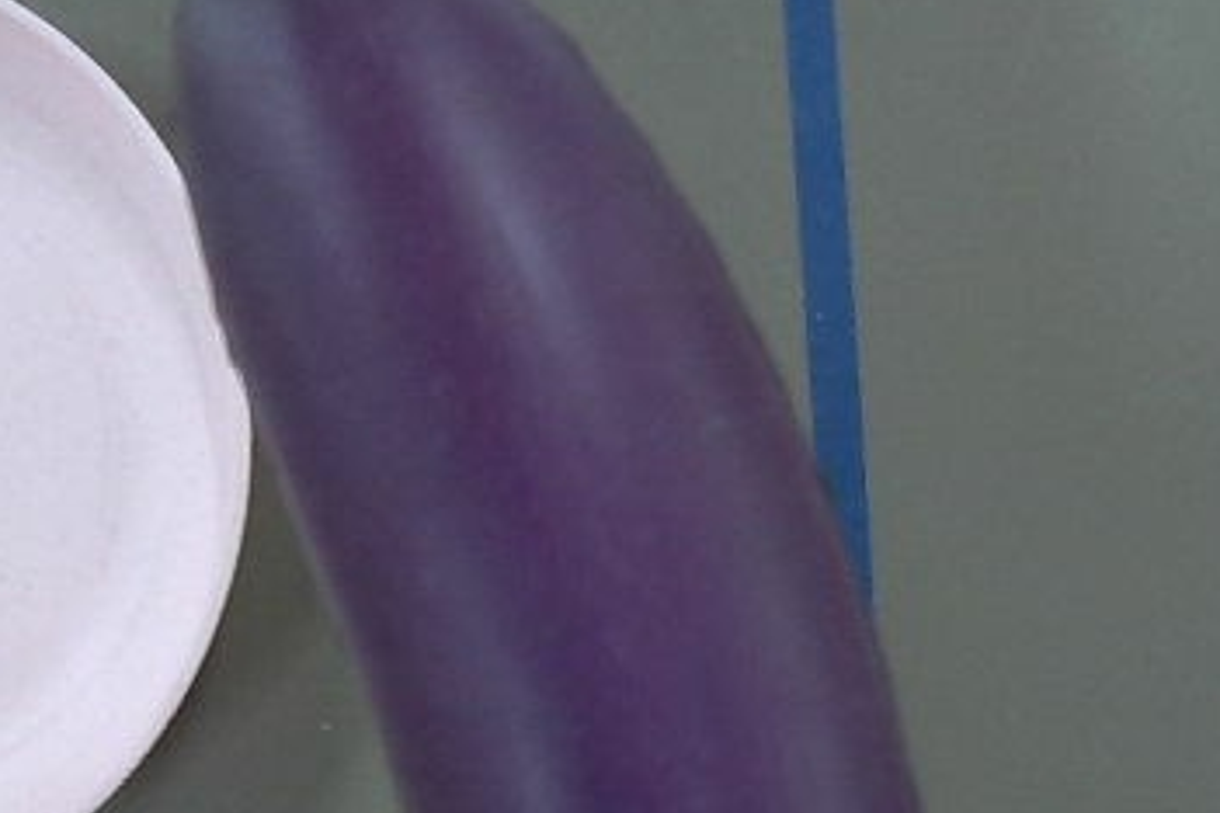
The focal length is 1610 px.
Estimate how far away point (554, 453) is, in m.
0.10
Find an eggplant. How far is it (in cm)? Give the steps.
Position in the image: (530, 432)
Endpoints: (384, 739), (857, 597)
Span in pixels = √((857 - 384)² + (739 - 597)²) = 494 px
Real span ≈ 3.3 cm
Distance = focal length · real span / span in pixels = 1610 · 3.3 / 494 = 10.8 cm
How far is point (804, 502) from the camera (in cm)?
11.0
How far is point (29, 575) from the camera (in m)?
0.35
